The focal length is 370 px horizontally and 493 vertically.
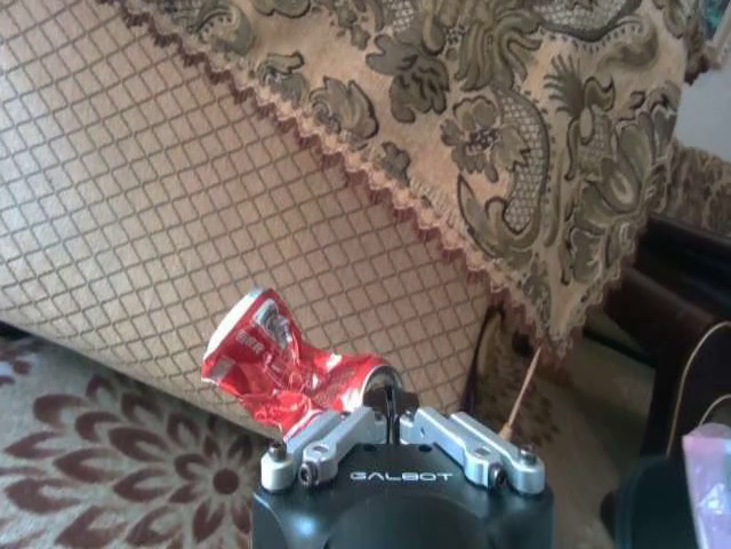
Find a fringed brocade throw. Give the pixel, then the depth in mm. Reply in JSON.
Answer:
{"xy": [480, 137], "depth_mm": 312}

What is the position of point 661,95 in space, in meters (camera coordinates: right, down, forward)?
(0.259, -0.121, 0.328)

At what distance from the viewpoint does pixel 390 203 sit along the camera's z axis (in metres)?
0.330

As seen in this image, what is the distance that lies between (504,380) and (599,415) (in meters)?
0.367

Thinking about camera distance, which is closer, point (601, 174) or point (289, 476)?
point (289, 476)

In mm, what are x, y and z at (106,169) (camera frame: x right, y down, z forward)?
(-362, -110, 504)

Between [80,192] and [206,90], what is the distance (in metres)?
0.206

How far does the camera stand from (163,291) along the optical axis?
52.2 cm

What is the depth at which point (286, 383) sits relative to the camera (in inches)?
8.90

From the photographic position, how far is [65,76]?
0.488 meters

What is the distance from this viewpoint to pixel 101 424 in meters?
0.554

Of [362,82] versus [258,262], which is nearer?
[362,82]

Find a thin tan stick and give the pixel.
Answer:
[523, 383]

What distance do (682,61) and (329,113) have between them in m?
0.314

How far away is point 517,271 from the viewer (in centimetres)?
32.2

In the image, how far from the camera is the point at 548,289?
1.132 feet

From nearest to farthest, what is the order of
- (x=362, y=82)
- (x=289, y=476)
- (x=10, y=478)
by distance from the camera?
(x=289, y=476) → (x=362, y=82) → (x=10, y=478)

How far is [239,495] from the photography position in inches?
21.57

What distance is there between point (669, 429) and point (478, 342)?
0.474m
